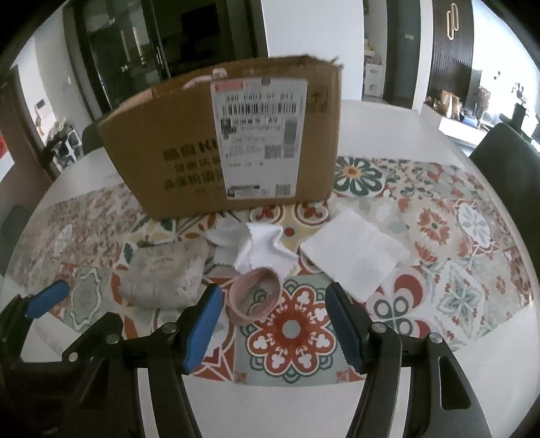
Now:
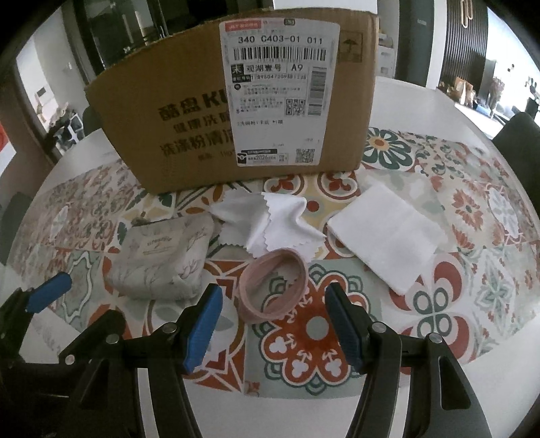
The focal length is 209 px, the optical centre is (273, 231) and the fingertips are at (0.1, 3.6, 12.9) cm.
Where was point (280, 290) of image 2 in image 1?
[261, 299]
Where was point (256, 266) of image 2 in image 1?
[243, 281]
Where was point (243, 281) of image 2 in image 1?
[232, 293]
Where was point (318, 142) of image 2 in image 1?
[293, 179]
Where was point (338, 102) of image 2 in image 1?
[307, 146]
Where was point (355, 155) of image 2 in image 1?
[325, 188]
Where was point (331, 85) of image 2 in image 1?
[302, 133]
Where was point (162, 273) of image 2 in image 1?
[167, 286]
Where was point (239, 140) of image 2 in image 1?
[228, 178]
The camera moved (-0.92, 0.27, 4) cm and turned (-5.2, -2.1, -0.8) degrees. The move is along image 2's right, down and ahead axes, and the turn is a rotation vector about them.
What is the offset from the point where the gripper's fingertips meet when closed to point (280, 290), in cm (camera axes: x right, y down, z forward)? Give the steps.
In image 1: (261, 299)
Lens distortion: small
Without the rotation = (261, 299) rotated by (5.2, 2.1, 0.8) degrees = (268, 278)
Disparity in x = 268 − 280 = -12 px
Pixels from centre = 268 − 273 = -5 px
Depth = (focal length × move right − pixels from centre × move ahead) ÷ disparity = (209 × (-0.92) − (-5) × 4) ÷ (-12) = (-192.28 − (-20)) ÷ (-12) = -172.28 ÷ (-12) = 14.4 cm
Right of the camera = (x − centre x) × depth ÷ focal length = (280 − 273) × 14.4 ÷ 209 = 0.5 cm
Down from the camera = (y − centre y) × depth ÷ focal length = (290 − 231) × 14.4 ÷ 209 = 4.1 cm
Offset = (right, down, depth) − fingertips = (0.5, 4.1, 14.4) − (0.1, 3.6, 12.9) = (0.4, 0.5, 1.5) cm
Between the fingers? maybe
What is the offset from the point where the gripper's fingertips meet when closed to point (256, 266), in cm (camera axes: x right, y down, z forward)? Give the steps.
In image 1: (243, 281)
Lens distortion: small
Without the rotation = (243, 281) rotated by (5.2, 2.1, 0.8) degrees = (251, 261)
Disparity in x = 251 − 256 = -5 px, too small to triangulate
Depth ≈ 13.3 cm
Right of the camera = (x − centre x) × depth ÷ focal length = (256 − 273) × 13.3 ÷ 209 = -1.1 cm
Down from the camera = (y − centre y) × depth ÷ focal length = (266 − 231) × 13.3 ÷ 209 = 2.2 cm
Offset = (right, down, depth) − fingertips = (-1.1, 2.2, 13.3) − (0.1, 3.6, 12.9) = (-1.2, -1.4, 0.4) cm
Between the fingers? maybe
